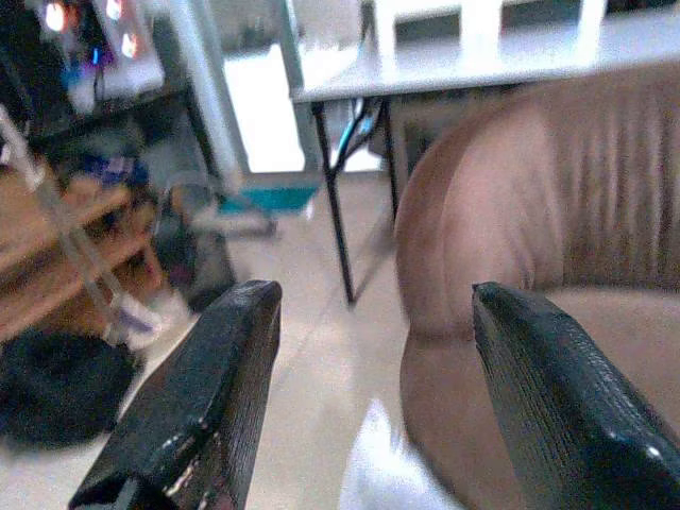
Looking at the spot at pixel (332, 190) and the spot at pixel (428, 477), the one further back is the spot at pixel (332, 190).
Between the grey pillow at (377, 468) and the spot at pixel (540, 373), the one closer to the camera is the spot at pixel (540, 373).
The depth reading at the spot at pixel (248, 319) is 3.0 inches.
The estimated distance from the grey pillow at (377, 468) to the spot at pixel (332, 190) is 30.7 inches.
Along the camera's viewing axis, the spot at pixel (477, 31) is 54.5 inches out.
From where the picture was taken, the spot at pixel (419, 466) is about 23.4 inches away.
